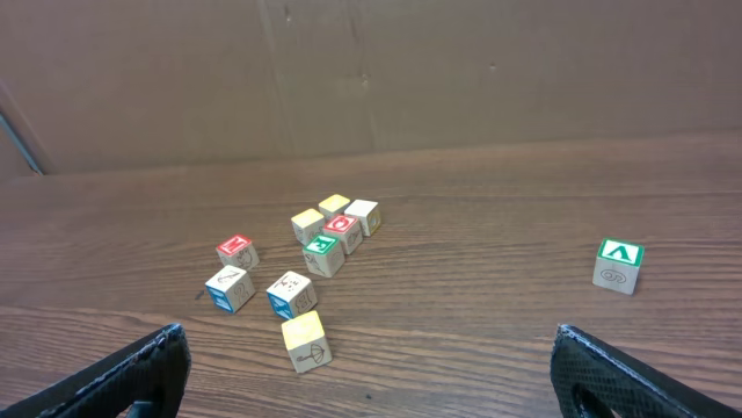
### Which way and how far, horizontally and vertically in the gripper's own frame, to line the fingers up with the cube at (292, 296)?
left: 6.7 cm and down: 13.6 cm

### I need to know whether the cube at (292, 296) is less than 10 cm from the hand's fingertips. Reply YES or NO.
NO

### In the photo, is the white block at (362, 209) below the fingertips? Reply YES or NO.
NO

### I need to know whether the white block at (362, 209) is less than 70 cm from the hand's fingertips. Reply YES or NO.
YES

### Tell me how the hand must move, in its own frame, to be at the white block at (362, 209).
left: 0.8 cm, down: 11.1 cm and forward: 32.0 cm

